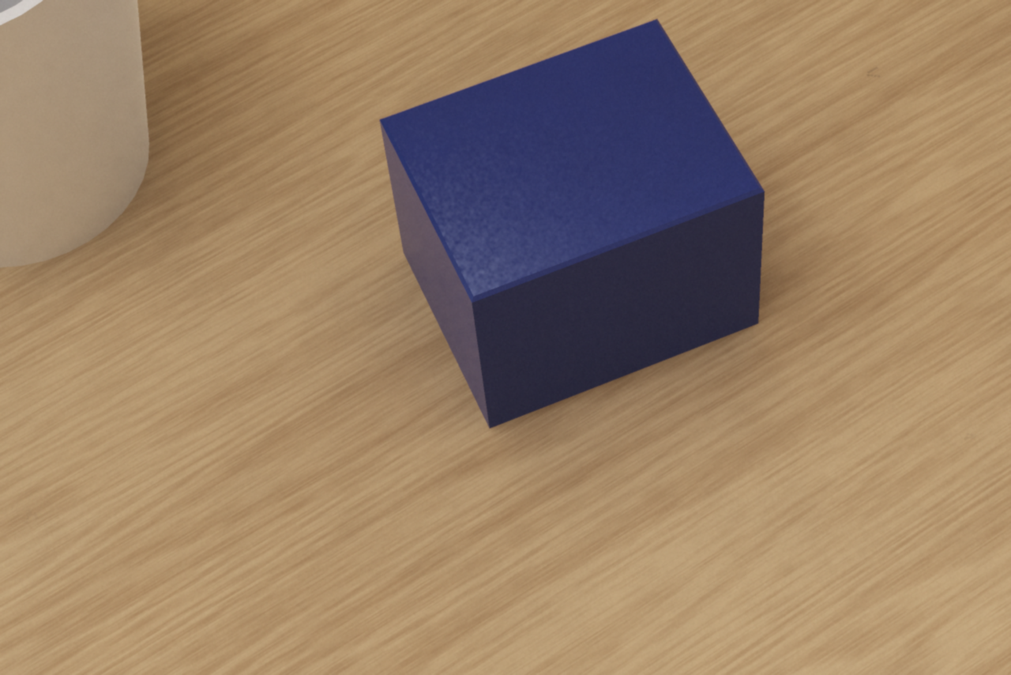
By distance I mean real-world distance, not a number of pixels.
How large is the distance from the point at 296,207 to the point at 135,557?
0.323 ft

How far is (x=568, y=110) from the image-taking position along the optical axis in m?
0.48

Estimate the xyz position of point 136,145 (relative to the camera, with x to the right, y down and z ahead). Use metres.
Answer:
(-0.087, -0.046, 0.524)

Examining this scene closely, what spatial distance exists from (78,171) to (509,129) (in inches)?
4.04

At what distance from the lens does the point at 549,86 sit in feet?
1.57

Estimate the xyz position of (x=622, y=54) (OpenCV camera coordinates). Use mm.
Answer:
(25, -62, 483)

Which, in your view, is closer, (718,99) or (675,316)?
(675,316)

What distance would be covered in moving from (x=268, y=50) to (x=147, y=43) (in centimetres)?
3.2

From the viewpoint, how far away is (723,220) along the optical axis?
18.23 inches

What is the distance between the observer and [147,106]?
55.1 centimetres

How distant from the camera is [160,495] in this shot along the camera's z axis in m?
0.49

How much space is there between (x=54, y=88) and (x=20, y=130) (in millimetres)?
13

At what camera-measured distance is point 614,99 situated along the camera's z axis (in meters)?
0.48

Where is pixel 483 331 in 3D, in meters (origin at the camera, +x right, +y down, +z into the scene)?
(-0.005, -0.001, 0.460)

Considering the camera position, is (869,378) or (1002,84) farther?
(1002,84)

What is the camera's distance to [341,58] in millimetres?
555

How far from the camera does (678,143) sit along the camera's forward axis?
1.537 feet

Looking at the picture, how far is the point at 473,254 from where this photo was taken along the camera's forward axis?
1.496ft

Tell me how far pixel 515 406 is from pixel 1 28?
5.36 inches

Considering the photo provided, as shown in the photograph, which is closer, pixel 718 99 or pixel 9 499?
pixel 9 499

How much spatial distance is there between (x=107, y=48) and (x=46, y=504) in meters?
0.10
